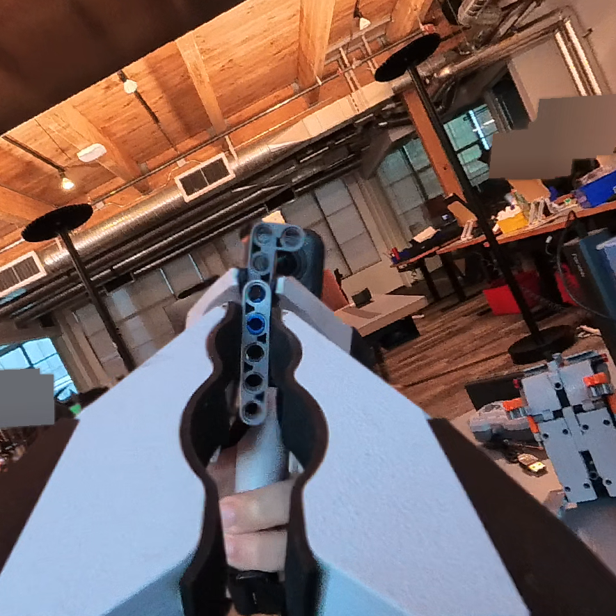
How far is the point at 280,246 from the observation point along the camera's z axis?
0.163 meters

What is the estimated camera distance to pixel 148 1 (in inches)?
110.74

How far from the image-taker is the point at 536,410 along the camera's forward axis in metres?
0.499

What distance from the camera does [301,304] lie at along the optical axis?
17.1cm

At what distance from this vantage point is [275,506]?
0.736 ft

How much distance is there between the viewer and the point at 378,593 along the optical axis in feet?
0.213

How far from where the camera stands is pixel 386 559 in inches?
2.74

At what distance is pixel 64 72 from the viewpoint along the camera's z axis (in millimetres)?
2825
